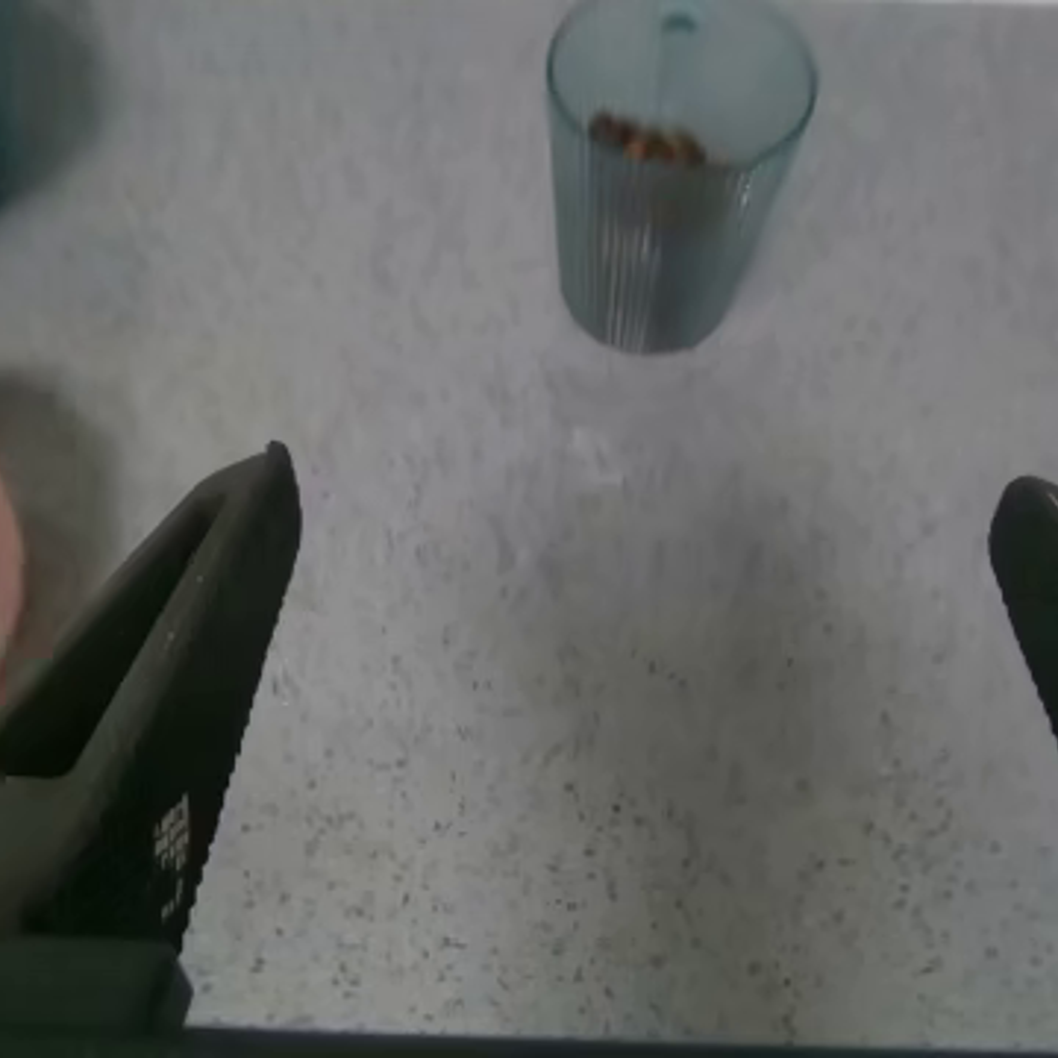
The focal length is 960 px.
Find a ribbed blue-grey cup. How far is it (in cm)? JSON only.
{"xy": [692, 69], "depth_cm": 33.4}
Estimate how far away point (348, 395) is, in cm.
36.9
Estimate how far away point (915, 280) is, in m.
0.397
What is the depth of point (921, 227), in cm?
40.8
